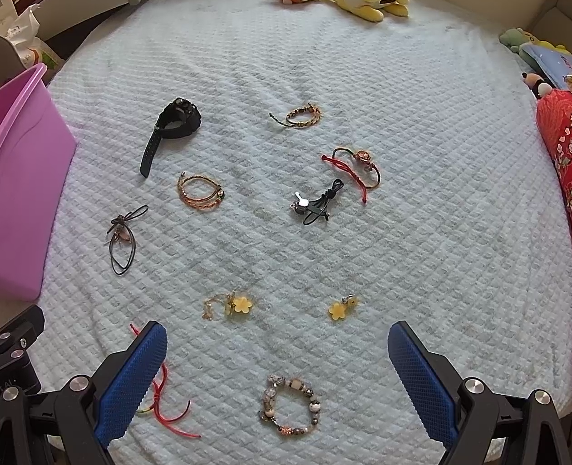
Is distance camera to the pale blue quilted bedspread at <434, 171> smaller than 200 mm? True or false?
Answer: false
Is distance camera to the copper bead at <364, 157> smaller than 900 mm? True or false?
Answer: true
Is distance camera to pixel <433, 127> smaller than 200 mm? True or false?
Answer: false
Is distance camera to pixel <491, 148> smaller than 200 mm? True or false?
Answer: false
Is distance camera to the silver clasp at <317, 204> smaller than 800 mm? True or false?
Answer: true
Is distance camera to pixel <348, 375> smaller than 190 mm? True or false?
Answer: false
